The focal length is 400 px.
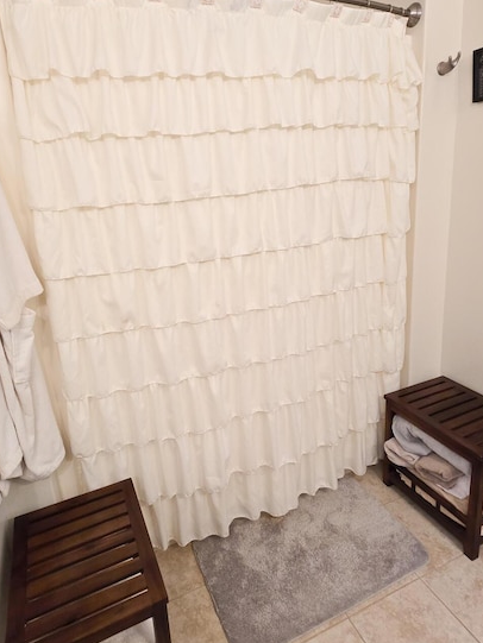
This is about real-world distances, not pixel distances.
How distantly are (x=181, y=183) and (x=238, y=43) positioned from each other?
0.47 m

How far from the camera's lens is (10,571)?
1249 mm

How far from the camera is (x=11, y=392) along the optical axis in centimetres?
105

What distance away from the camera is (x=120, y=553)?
1.19 meters

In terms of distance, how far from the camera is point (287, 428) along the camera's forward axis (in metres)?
1.69

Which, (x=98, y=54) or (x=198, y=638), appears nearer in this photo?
(x=98, y=54)

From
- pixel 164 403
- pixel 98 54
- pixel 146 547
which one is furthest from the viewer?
pixel 164 403

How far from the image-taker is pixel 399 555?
164 centimetres

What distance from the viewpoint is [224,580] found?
1576 mm

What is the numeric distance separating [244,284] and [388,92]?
0.91m

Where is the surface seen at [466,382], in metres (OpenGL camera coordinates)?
(1.00, -0.25, -1.87)

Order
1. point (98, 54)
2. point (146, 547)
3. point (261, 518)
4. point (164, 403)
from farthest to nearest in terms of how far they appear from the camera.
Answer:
point (261, 518), point (164, 403), point (146, 547), point (98, 54)

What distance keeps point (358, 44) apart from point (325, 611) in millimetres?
1913

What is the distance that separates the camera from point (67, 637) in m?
0.99

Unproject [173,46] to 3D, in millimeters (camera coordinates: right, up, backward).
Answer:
(-200, 807, -1077)

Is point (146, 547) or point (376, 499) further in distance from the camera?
point (376, 499)

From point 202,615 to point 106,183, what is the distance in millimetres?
1434

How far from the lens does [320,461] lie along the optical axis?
6.06 feet

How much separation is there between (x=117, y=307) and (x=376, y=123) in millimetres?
1137

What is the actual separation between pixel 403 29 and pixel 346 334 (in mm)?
1173

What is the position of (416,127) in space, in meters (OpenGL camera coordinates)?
(0.69, 0.78, -1.52)

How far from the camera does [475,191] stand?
63.0 inches
